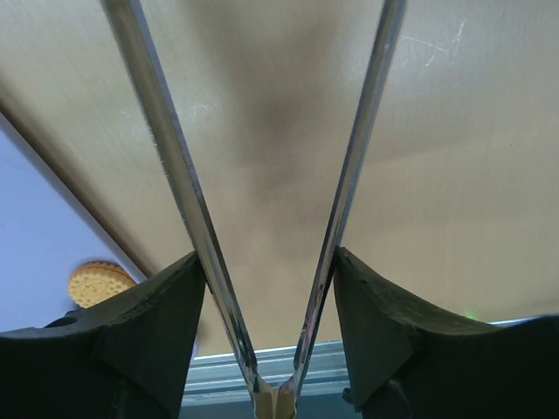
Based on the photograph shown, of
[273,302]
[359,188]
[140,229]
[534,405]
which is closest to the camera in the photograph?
[534,405]

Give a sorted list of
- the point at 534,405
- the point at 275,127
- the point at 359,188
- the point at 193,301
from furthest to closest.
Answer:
1. the point at 359,188
2. the point at 275,127
3. the point at 193,301
4. the point at 534,405

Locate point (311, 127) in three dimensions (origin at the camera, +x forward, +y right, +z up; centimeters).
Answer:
(16.7, 1.5, 4.1)

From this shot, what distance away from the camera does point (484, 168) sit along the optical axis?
0.18 m

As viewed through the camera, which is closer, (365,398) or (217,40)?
(365,398)

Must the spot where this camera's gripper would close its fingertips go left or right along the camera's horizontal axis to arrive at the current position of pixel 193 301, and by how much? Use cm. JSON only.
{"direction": "left", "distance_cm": 2.8}

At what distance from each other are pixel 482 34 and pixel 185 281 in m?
0.15

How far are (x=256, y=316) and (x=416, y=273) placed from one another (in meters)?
0.12

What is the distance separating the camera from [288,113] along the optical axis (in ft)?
0.53

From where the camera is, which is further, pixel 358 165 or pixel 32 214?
pixel 32 214

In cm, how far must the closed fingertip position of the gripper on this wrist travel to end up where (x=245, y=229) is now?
6.1

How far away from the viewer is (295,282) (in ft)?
0.78

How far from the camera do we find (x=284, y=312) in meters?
0.26

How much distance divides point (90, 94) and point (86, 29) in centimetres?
2.8

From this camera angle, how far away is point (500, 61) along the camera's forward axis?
0.15 m

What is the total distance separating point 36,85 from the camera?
0.15m

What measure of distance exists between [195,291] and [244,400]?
280 mm

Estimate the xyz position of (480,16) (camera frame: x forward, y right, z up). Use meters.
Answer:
(0.135, 0.079, 0.078)

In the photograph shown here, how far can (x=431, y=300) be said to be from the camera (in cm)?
24.8

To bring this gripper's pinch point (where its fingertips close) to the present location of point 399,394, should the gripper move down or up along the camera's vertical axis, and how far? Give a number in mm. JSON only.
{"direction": "down", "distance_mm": 18}

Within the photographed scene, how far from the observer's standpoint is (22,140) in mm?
167

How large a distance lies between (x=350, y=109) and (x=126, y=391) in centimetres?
13.9

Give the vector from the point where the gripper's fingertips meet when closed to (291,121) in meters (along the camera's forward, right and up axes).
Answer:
(0.016, 0.010, 0.062)

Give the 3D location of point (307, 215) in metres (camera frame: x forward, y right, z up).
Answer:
(0.201, 0.015, -0.002)

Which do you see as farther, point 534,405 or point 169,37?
point 169,37

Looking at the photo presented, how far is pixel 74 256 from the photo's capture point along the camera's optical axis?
0.728ft

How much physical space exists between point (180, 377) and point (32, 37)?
0.489ft
